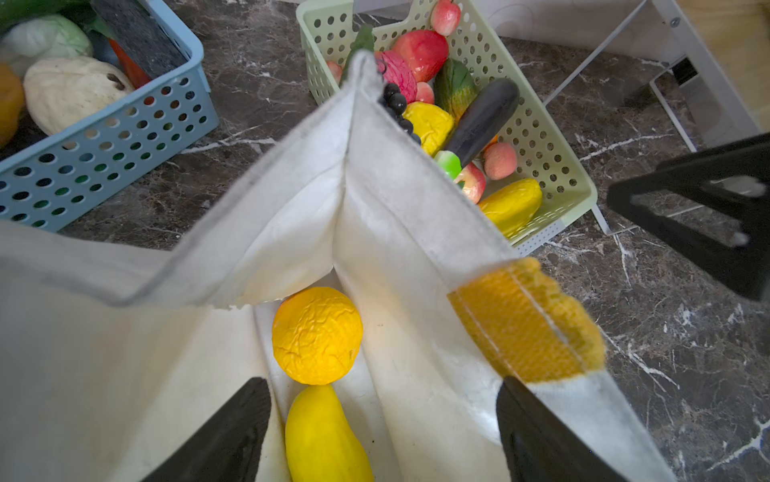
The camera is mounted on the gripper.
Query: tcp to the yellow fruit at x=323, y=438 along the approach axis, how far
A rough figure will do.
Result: Around 0.06 m.
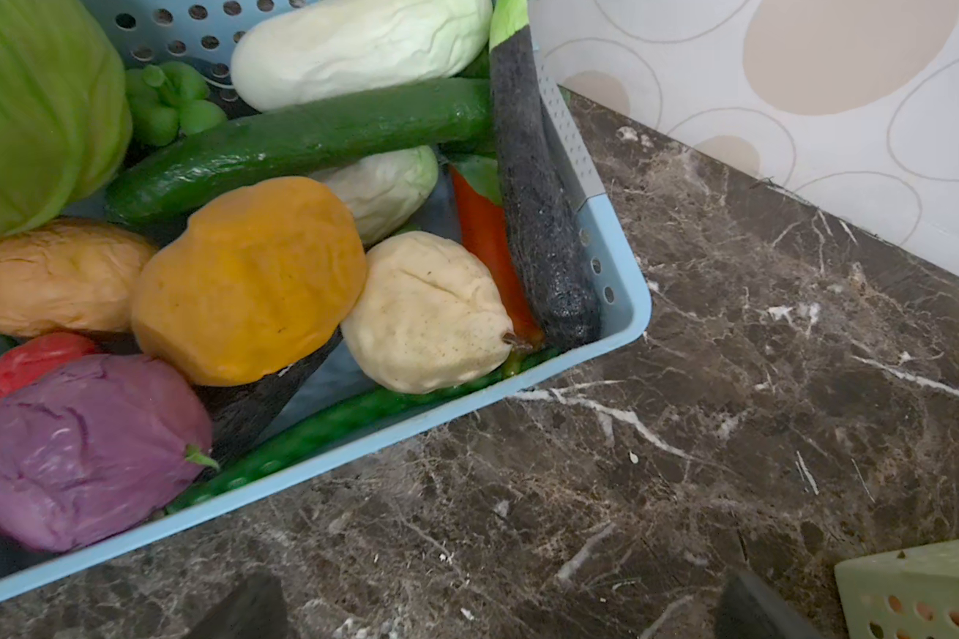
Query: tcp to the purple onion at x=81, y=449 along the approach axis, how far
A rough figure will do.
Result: Around 0.05 m.
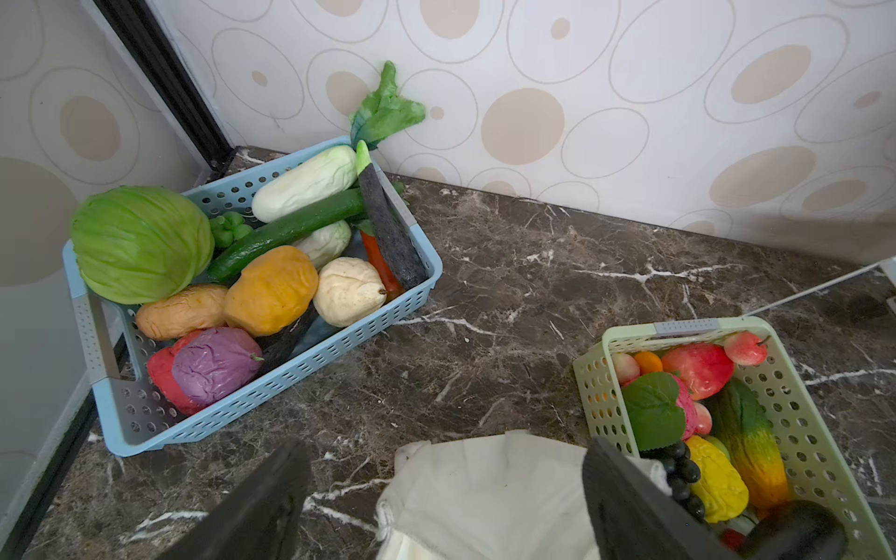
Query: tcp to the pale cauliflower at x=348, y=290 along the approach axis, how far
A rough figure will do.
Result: Around 0.21 m.
